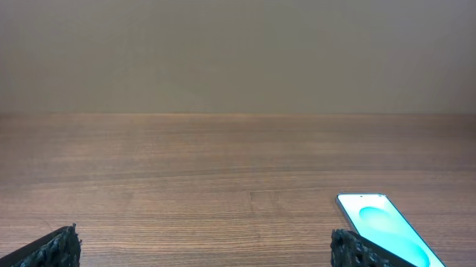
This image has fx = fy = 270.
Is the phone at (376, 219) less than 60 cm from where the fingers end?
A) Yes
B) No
A
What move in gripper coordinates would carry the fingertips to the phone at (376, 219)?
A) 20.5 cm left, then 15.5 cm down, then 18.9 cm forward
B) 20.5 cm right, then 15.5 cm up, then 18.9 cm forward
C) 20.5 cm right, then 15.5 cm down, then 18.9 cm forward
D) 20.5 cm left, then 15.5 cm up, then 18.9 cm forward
C
